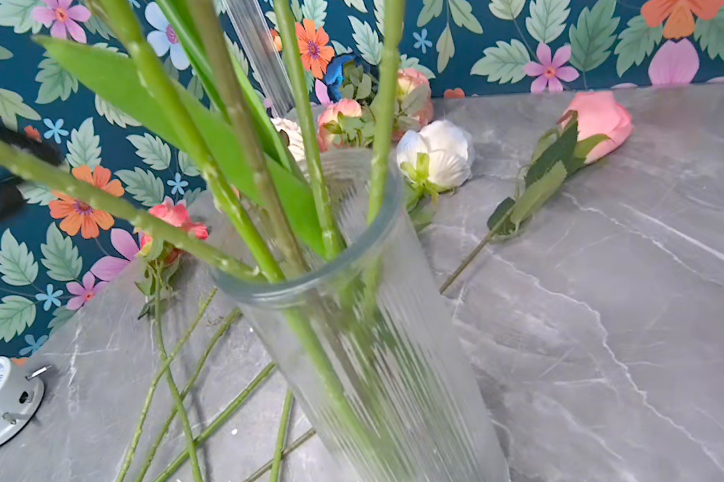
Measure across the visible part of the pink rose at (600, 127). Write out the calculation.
Real span ≈ 5.7 cm
Edge pixels: (577, 93), (615, 149)
Span in the image = √((615 − 577)² + (149 − 93)²) = 68 px
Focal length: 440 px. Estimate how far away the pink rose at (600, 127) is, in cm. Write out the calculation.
Distance = focal length × real span / span in the image = 440 × 5.7 / 68 = 36.9 cm
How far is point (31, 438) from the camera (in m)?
0.455
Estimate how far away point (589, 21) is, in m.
0.452
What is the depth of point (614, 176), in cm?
38.7
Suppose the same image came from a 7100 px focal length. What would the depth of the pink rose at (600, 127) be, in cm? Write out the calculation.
Distance = focal length × real span / span in the image = 7100 × 5.7 / 68 = 595.1 cm
